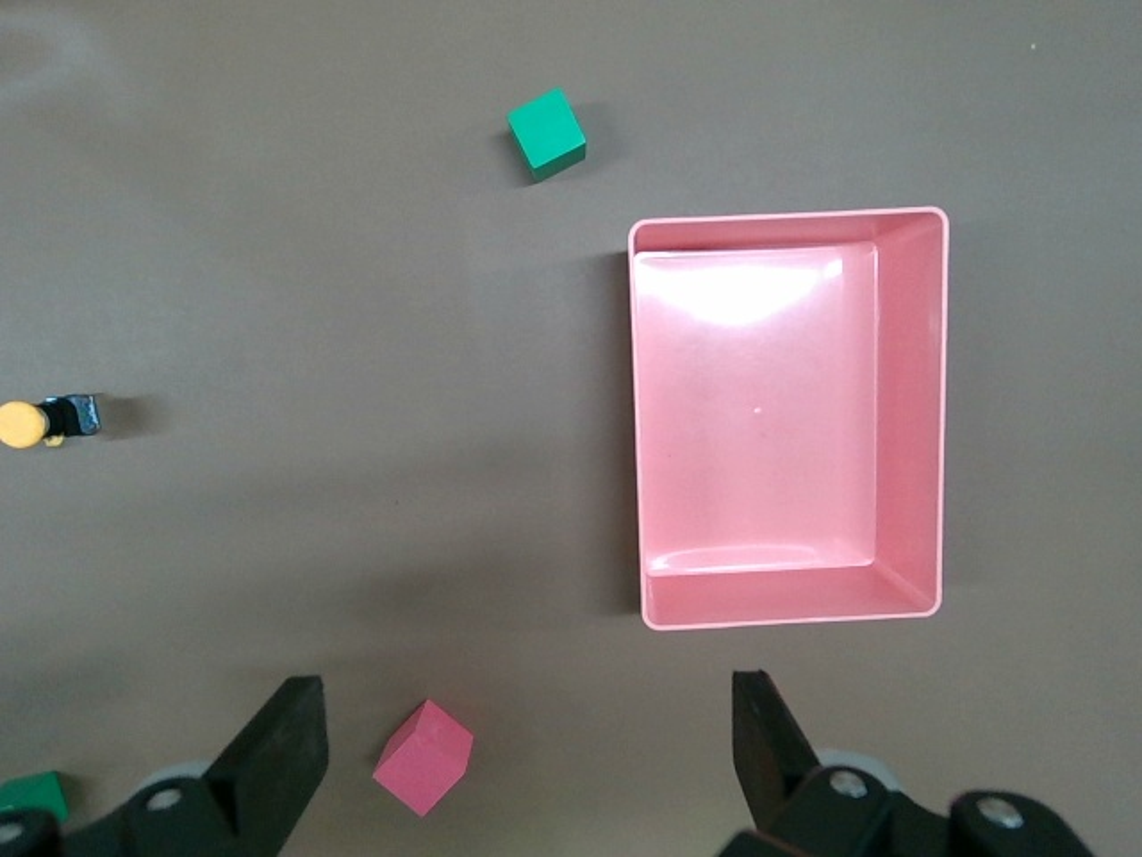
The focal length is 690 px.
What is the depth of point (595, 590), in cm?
65.3
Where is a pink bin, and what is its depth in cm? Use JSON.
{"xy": [910, 409], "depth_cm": 58.2}
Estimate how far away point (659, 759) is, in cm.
67.8
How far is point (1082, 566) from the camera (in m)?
0.65
